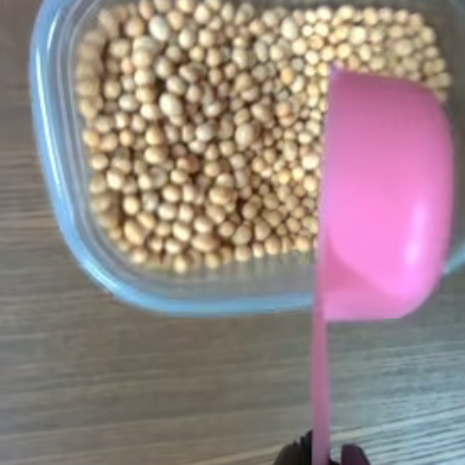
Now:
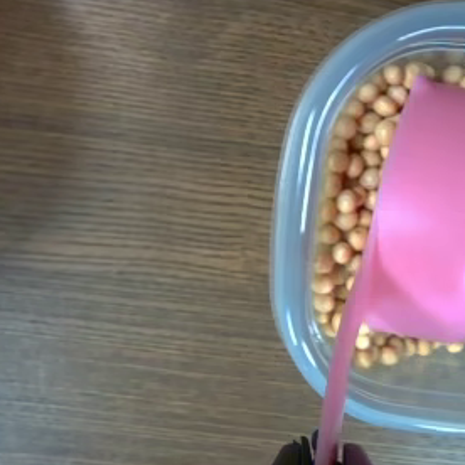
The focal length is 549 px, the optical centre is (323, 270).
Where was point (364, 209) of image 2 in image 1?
[127, 130]
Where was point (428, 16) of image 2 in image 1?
out of view
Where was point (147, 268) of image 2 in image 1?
out of view
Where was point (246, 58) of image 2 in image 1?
[11, 25]
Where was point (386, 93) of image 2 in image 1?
[119, 24]
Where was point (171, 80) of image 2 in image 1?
out of view
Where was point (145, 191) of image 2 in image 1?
out of view
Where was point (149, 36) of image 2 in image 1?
out of view
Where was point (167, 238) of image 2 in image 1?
out of view
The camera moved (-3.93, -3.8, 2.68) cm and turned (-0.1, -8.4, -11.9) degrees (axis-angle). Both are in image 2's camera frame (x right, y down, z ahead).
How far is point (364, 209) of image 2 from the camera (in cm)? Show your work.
Same point in image 1: (127, 130)
Lens distortion: small
With the camera's turn undone = (127, 130) rotated by (0.1, 8.4, 11.9) degrees = (245, 106)
Disparity in x = 245 − 364 = -119 px
Pixels from centre = 245 − 323 = -78 px
Depth = (focal length × move right − pixels from centre × move ahead) / disparity = (549 × (-3.93) − (-78) × 2.68) / (-119) = (-2157.57 − (-209.04)) / (-119) = -1948.53 / (-119) = 16.4 cm
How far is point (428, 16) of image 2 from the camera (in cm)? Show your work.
Same point in image 1: out of view, so can't triangulate
Depth by eye ≈ 13.3 cm
